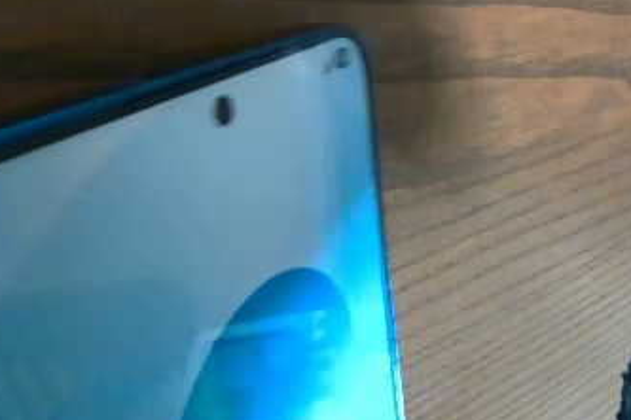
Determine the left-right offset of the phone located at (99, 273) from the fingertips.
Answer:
left by 3.5 centimetres
